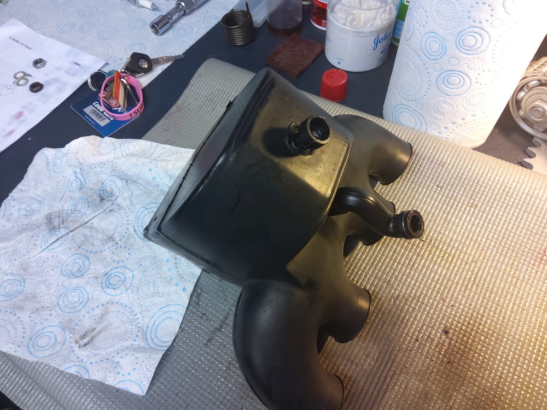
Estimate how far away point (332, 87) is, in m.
0.547
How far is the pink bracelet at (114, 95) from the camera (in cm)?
55.7
